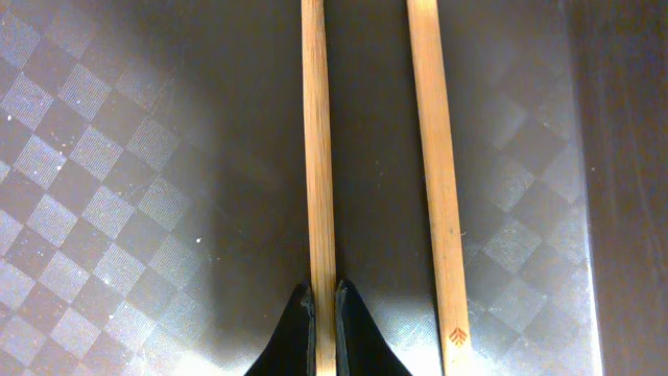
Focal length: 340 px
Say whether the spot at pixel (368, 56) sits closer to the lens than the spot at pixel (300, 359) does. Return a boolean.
false

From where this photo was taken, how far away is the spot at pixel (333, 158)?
0.096 metres

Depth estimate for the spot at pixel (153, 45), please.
0.096 metres

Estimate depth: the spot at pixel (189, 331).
0.101 metres

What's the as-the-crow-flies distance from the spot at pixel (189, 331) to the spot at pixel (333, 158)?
0.068 metres

